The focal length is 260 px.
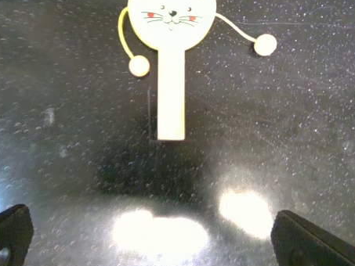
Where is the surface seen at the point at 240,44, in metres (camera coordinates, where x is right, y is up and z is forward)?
(0.038, 0.054, 0.160)

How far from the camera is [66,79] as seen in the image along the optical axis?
0.151 m

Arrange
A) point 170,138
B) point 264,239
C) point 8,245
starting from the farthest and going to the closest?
point 264,239 > point 170,138 > point 8,245

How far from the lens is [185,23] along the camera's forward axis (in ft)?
0.481

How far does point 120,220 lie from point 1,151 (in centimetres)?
8.5

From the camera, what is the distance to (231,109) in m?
0.159

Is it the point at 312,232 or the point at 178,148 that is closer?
the point at 312,232

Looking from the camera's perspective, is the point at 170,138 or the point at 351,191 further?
the point at 351,191

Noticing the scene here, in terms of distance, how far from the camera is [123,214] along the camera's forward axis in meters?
0.154

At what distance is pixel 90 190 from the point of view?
0.152 meters

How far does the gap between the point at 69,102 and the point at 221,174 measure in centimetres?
10.2

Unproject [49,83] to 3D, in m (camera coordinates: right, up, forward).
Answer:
(-0.079, 0.030, 0.150)

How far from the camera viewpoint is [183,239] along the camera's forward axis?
15.6 centimetres

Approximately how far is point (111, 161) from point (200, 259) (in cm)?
8.1

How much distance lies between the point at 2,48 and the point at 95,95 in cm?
6.5

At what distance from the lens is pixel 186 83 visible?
157 millimetres

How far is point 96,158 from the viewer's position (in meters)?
0.153

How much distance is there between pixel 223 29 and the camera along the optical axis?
0.522 ft

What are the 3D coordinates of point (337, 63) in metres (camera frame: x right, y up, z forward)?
(0.096, 0.043, 0.165)

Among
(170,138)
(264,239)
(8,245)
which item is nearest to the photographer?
(8,245)

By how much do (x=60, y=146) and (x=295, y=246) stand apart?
130 millimetres

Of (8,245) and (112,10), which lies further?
(112,10)
